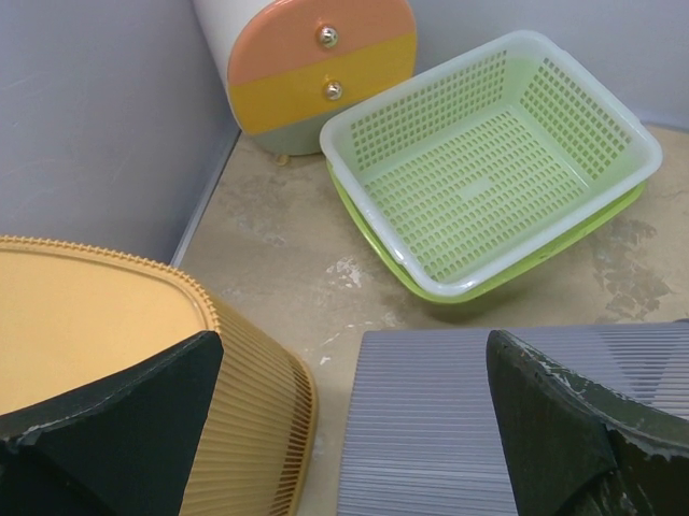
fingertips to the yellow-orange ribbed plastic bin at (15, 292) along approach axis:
8.2 centimeters
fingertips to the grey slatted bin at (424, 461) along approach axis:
2.8 centimeters
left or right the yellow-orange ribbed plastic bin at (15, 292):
Left
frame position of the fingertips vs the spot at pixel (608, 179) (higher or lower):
Lower
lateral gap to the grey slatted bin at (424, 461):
Right: 3.9 centimeters
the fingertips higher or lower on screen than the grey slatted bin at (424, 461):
Higher
